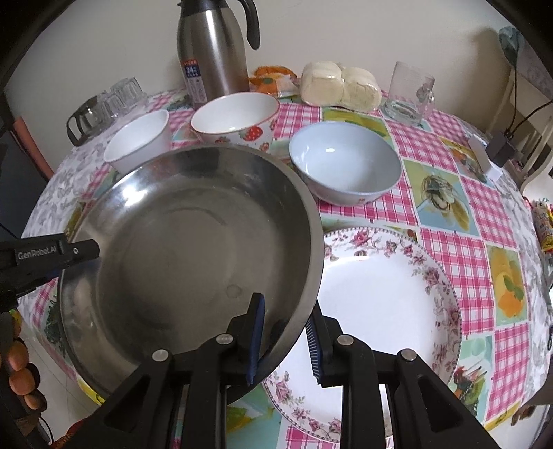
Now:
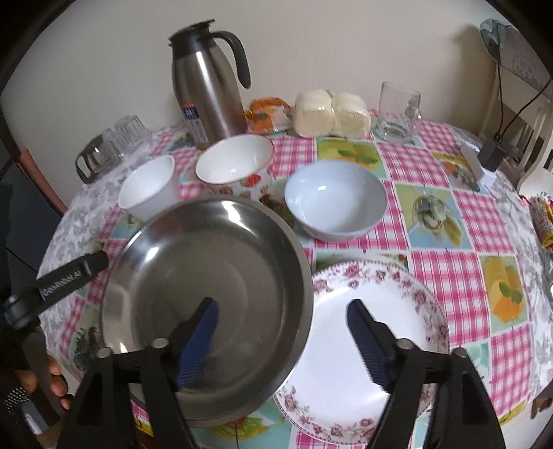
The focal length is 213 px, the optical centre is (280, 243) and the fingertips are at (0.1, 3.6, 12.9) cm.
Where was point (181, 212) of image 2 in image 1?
[168, 160]
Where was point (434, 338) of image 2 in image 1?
[445, 323]
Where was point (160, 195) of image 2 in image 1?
[149, 147]
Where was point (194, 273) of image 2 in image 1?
[177, 226]
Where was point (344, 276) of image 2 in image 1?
[352, 244]
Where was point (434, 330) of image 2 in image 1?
[445, 314]
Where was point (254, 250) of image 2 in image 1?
[249, 204]
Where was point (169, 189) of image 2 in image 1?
[159, 143]
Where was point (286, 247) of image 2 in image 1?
[289, 196]
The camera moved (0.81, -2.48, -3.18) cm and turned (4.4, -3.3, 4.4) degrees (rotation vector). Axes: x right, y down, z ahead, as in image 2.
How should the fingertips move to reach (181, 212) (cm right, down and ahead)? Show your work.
Match in image 1: (168, 160)
Lens distortion: too large to triangulate
Depth: about 22.7 cm
Right of the camera: about -11.5 cm
Down from the camera: about -3.6 cm
Offset = (right, down, depth) - fingertips = (-11.5, -3.6, 22.7) - (0.1, 3.6, 12.9) = (-11.6, -7.2, 9.8) cm
Would closing now pinch that exact spot? no
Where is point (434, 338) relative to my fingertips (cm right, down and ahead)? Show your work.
Match in image 1: (445, 323)
Lens distortion: too large to triangulate
Depth: about 15.6 cm
Right of the camera: about 15.5 cm
Down from the camera: about 9.5 cm
Offset = (right, down, depth) - fingertips = (15.5, 9.5, 15.6) - (0.1, 3.6, 12.9) = (15.4, 5.9, 2.7) cm
Would closing now pinch that exact spot? no
